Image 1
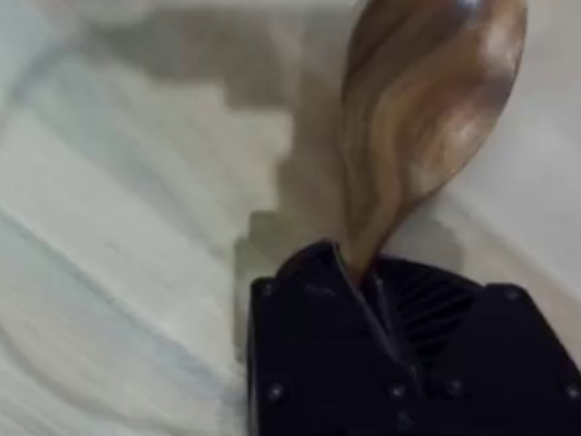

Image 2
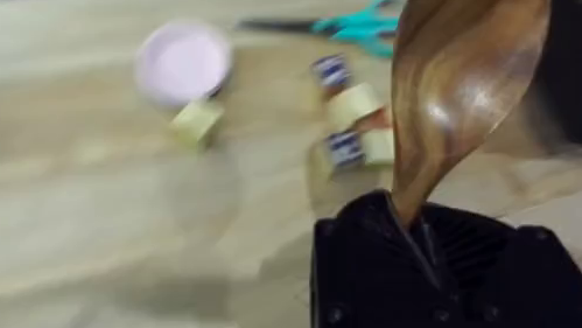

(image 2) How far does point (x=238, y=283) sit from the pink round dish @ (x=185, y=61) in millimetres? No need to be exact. around 213 mm
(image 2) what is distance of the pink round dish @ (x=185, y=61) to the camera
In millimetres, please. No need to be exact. around 411 mm
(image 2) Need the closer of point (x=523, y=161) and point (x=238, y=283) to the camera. point (x=238, y=283)
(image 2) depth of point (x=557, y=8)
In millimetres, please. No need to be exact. around 388 mm
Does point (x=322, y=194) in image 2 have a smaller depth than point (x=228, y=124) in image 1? nope
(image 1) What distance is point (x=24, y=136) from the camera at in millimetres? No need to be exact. around 214 mm
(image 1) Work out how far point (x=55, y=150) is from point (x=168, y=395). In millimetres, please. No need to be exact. around 132 mm
